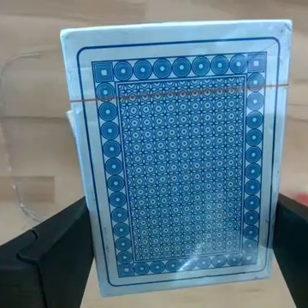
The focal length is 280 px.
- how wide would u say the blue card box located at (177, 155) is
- 6.1cm
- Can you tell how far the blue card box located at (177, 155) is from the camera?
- 8.2cm
